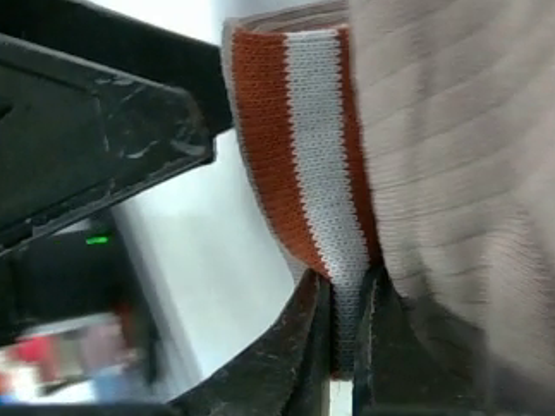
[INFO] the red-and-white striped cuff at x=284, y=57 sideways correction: 1.2 centimetres to the left.
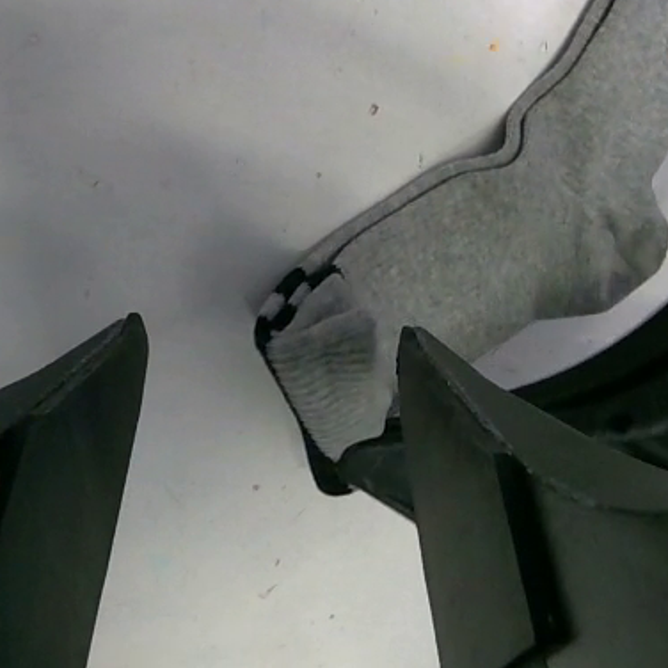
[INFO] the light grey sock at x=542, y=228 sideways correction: 9.0 centimetres to the right.
